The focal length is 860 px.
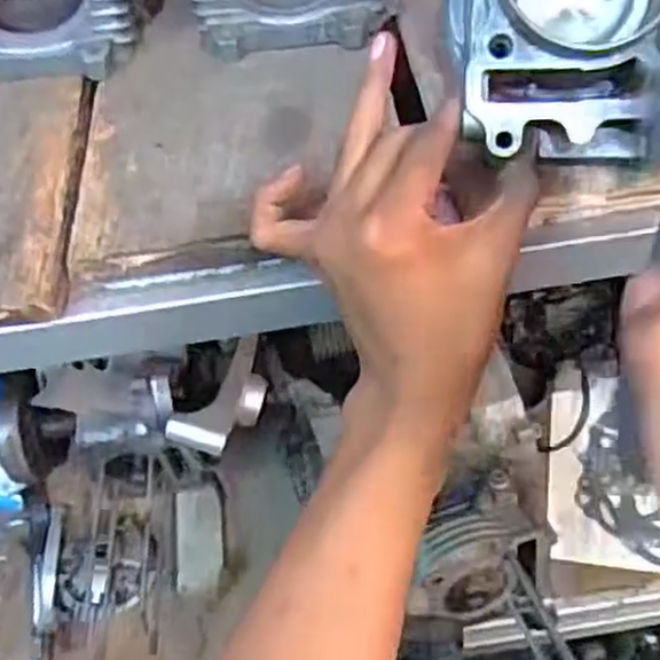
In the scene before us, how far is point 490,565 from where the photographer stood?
69.2 cm

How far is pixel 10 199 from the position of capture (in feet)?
1.404

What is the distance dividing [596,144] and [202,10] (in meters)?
0.238

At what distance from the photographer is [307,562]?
0.340 metres

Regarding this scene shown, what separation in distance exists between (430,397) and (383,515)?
0.169 feet

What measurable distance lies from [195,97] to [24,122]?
0.304 ft

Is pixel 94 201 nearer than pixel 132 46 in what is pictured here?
Yes

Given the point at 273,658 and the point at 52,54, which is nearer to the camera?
the point at 273,658

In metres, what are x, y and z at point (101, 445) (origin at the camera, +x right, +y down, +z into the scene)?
(-0.218, 0.110, 0.834)

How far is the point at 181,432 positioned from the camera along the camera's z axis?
0.741 metres

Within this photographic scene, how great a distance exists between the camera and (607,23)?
0.369m

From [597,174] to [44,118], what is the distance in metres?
0.294

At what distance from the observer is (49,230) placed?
41.5cm

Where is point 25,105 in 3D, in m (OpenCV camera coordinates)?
(-0.168, -0.124, 0.475)

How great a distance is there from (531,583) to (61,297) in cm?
45.9

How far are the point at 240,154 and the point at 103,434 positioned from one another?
1.535 feet

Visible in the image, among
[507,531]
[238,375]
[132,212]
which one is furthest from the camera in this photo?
[238,375]

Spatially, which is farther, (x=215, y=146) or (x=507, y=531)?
(x=507, y=531)

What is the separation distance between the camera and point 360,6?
0.486 metres

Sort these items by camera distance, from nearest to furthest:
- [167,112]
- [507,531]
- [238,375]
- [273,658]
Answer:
1. [273,658]
2. [167,112]
3. [507,531]
4. [238,375]

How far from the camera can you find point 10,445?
0.861 meters

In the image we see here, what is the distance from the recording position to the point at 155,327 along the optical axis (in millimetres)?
410

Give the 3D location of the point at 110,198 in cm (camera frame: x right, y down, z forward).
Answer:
(-10.8, -6.5, 42.3)
